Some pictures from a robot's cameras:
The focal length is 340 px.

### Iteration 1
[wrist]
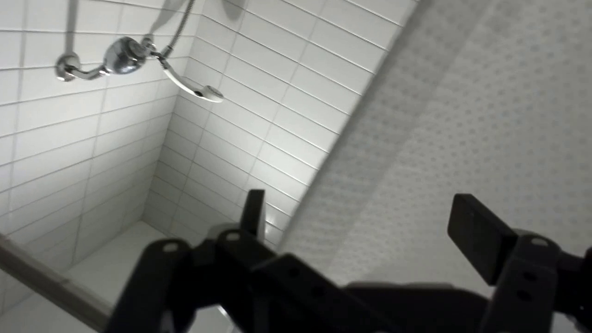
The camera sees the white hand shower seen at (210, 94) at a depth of 1047 mm.

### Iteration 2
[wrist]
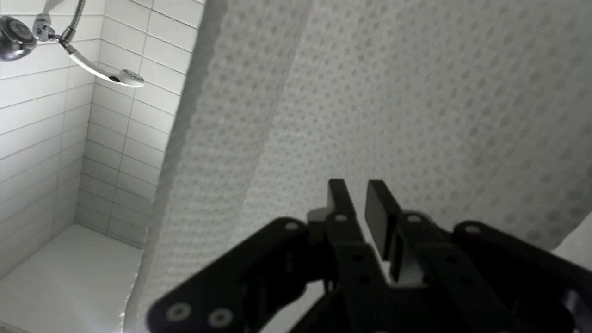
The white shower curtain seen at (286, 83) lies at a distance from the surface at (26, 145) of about 1081 mm.
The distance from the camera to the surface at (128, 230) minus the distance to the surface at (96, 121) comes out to 188 mm.
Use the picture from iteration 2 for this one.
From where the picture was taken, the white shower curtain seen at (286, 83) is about 188 mm away.
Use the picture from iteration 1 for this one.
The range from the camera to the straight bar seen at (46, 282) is 332 mm.
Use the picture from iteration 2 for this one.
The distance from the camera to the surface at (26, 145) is 958 mm.
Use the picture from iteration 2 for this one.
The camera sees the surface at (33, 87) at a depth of 899 mm.
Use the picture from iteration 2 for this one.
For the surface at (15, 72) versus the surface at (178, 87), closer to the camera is the surface at (15, 72).
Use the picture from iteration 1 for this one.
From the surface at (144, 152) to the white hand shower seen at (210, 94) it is 399 mm.
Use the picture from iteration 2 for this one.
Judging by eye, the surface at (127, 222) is 1370 mm from the camera.
